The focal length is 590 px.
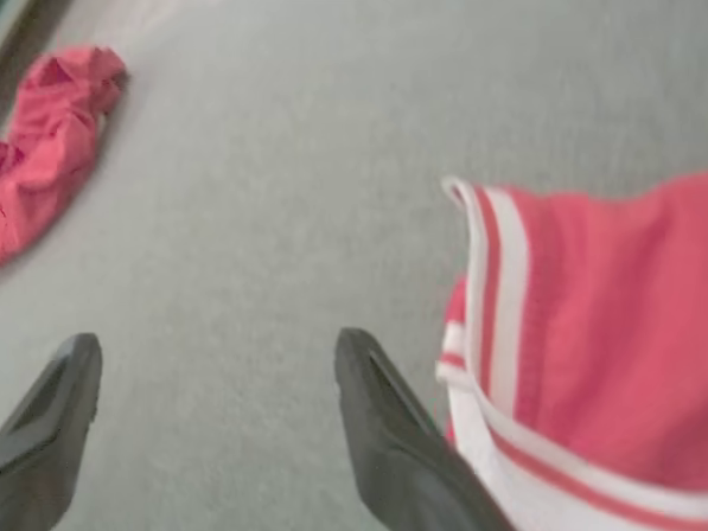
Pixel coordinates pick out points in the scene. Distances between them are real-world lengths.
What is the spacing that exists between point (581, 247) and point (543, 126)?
8.3cm

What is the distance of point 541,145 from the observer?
22.2 centimetres

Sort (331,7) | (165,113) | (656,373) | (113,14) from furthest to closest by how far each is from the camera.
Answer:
(113,14)
(165,113)
(331,7)
(656,373)

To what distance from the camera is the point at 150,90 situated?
1.449 ft

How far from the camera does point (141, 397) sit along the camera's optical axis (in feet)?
0.916

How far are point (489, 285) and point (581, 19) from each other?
0.449 ft

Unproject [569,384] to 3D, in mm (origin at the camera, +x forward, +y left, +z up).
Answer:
(145, -47, -27)

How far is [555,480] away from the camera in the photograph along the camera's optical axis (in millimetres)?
139

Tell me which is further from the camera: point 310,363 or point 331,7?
point 331,7

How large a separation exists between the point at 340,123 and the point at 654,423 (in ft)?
0.637

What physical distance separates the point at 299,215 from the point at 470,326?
5.42 inches

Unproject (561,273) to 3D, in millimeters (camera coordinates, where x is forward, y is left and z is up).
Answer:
(154, -48, -2)

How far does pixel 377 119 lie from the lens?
0.275 metres

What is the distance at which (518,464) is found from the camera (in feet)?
0.463

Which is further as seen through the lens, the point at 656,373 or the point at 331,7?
the point at 331,7

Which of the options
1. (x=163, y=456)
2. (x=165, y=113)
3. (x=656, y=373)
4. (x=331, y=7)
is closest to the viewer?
(x=656, y=373)

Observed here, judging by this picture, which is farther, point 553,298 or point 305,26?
point 305,26

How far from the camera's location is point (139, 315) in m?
0.308

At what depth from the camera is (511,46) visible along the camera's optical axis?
9.94 inches

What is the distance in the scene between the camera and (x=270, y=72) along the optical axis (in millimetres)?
350

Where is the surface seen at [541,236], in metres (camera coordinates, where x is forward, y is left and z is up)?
(0.157, -0.044, 0.007)

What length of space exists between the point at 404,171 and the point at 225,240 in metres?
0.098

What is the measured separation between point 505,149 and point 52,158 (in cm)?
32.8
